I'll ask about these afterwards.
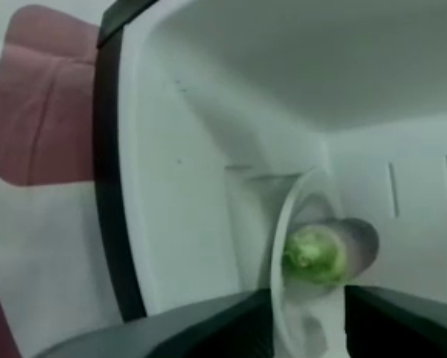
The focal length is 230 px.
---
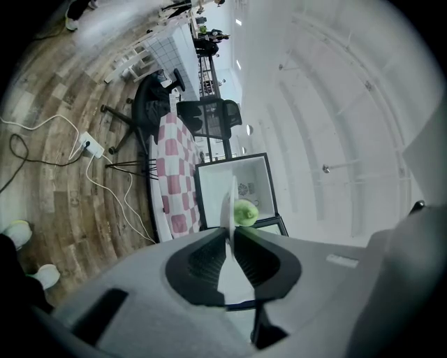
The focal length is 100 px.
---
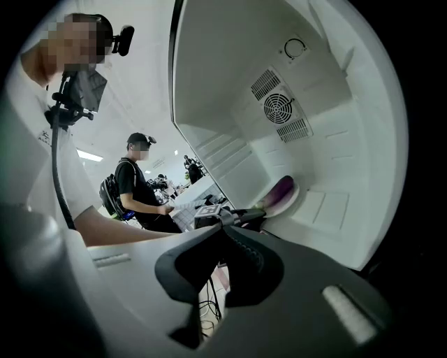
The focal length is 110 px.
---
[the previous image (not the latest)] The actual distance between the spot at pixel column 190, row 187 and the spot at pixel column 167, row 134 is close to 31.9 centimetres.
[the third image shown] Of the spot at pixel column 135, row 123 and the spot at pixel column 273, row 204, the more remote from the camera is the spot at pixel column 135, row 123.
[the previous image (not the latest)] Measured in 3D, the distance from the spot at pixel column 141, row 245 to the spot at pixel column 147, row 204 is 44.8 centimetres.
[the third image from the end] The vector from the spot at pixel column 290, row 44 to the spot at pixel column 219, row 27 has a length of 3.0 centimetres.
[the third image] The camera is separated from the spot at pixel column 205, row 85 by 19.6 centimetres.
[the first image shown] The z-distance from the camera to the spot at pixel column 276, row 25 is 7.3 centimetres.
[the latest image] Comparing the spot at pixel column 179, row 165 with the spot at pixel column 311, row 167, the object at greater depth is the spot at pixel column 179, row 165.
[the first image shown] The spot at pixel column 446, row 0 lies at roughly 4.3 centimetres from the camera.
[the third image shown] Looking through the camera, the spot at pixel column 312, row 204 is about 23.4 centimetres away.
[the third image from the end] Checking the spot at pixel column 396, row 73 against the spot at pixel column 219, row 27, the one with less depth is the spot at pixel column 219, row 27.
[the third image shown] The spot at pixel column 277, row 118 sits 25.9 centimetres from the camera.
